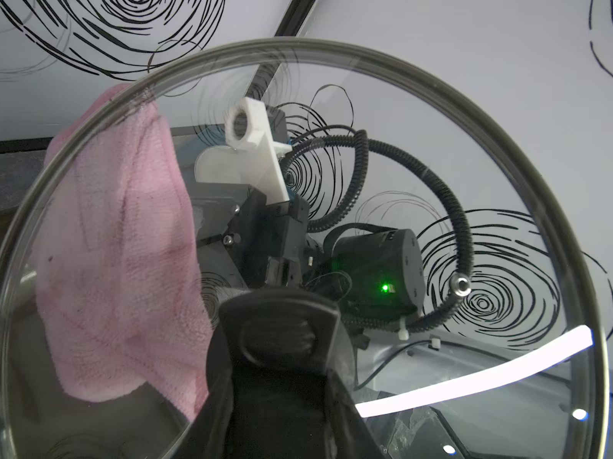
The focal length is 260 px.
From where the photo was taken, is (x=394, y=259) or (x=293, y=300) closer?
(x=293, y=300)

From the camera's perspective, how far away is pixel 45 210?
0.419 ft

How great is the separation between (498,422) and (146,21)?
2.034ft

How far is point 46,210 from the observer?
0.128 meters

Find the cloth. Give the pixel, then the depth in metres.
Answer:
[122, 258], 0.134 metres

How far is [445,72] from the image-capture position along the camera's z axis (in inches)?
18.98

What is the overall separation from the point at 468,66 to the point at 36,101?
69.9 centimetres

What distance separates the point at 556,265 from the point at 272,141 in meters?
0.187

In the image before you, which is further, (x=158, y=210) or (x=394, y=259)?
(x=394, y=259)

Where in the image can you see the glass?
[412, 131]

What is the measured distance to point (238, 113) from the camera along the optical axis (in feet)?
0.666

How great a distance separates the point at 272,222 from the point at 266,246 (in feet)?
0.050

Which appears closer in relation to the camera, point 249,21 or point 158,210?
point 158,210

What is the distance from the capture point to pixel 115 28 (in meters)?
0.363

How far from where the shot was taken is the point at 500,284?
53.2cm

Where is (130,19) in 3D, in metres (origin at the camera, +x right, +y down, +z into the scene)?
(-0.271, -0.302, 0.370)

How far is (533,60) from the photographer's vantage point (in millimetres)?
416

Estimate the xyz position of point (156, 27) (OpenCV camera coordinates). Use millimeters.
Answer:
(-248, -313, 403)

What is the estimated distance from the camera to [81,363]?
13.0 centimetres
